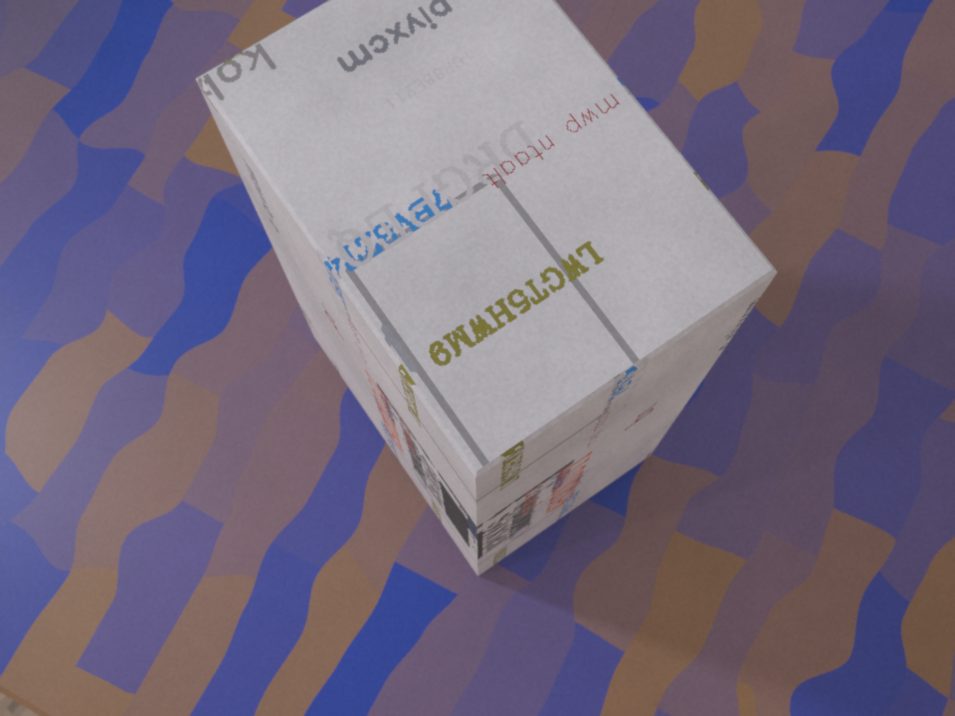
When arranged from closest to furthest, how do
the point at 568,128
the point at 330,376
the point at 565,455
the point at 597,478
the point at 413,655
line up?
the point at 568,128 → the point at 565,455 → the point at 597,478 → the point at 413,655 → the point at 330,376

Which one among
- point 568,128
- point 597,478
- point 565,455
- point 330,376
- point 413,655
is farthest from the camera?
point 330,376

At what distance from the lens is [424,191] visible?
0.662 ft

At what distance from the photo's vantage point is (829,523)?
13.45 inches

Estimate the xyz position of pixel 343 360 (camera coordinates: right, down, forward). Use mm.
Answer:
(-35, 1, 302)

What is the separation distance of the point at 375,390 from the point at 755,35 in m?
0.207

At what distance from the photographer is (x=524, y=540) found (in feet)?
1.088

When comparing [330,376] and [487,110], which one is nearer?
[487,110]

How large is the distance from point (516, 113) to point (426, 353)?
4.8cm

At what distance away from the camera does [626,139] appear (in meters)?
0.204

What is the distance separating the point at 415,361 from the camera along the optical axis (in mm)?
193

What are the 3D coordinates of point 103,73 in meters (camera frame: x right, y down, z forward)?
(-0.126, -0.096, 0.386)

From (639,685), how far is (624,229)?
0.175 meters

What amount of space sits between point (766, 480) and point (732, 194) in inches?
3.71

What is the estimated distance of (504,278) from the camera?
0.646 feet

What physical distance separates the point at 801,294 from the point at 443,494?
0.153 m

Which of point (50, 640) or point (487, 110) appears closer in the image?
point (487, 110)

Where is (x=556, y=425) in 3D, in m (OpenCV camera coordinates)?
(0.013, 0.011, 0.192)

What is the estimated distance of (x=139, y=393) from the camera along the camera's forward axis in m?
0.354

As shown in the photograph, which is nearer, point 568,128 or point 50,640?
point 568,128

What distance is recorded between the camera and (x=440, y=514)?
1.063 ft

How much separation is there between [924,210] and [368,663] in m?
0.226

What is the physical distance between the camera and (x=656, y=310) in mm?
195
